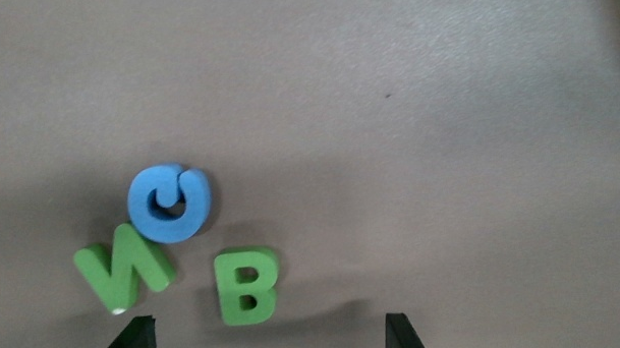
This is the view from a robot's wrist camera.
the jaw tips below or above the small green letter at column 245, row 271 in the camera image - below
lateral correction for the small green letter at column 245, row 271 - left
